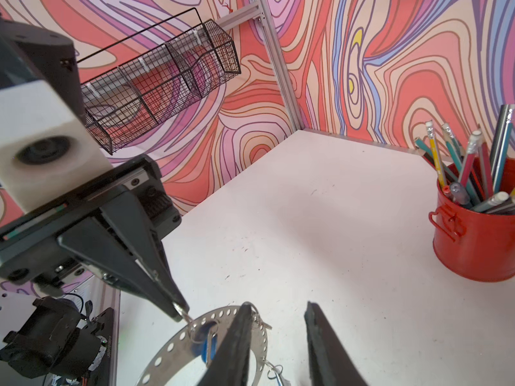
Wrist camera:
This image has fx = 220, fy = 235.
> Would a 240 mm advance of the TCP along its approach vector fall short of the red pencil cup? Write 1 for yes and 0 for no.
0
> left or right of the gripper, the red pencil cup?
Right
